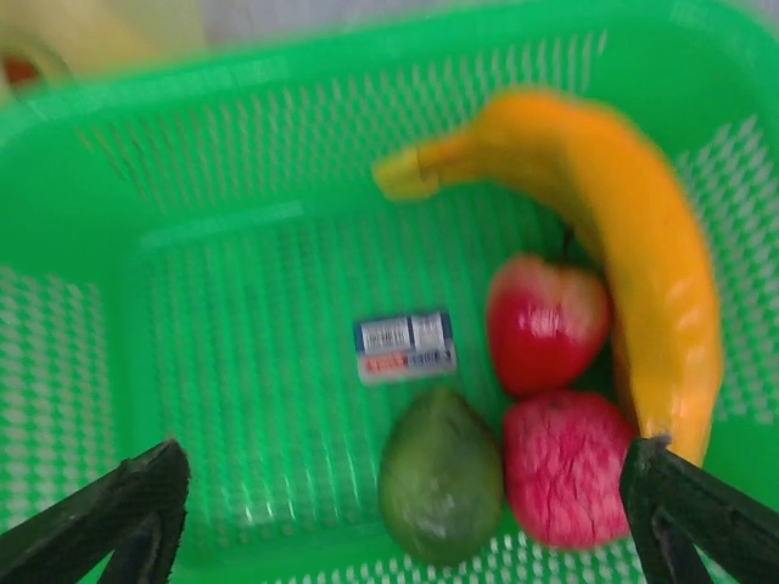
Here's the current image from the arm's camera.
[request] Suppose the arm on whichever side of the frame is closer handles the pink fruit @ (566, 467). Is that the right-side arm?
[reply] Yes
[request] If a horizontal line sweeps down the photo from its top edge, which would it touch first, the banana or the green fruit @ (441, 476)?
[reply] The banana
[request] From the camera's view, which side of the green fruit @ (441, 476) faces away from the pink fruit @ (566, 467), right or left, so a sideways reach there won't hit the pink fruit @ (566, 467)?
[reply] Left
[request] Which side of the gripper, left or right, faces toward the banana in the camera image?
[reply] Right
